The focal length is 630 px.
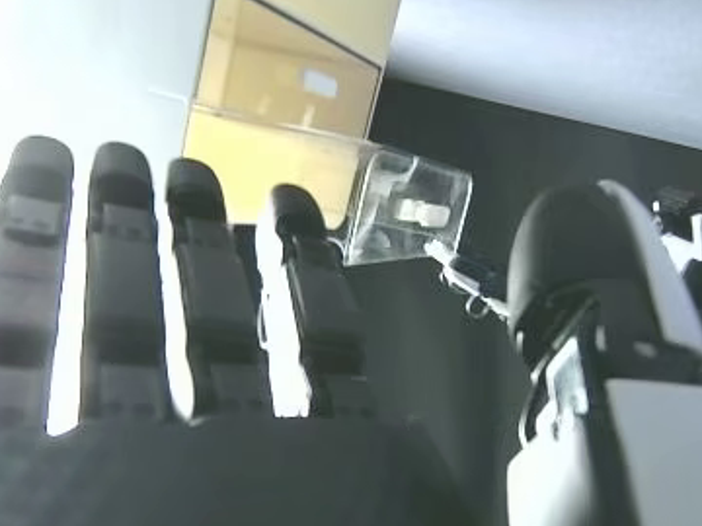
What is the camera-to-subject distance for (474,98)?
921mm

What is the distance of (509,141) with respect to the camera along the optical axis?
0.905 m

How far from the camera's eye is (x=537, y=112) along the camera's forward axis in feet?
2.928

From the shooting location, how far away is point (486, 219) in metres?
0.924
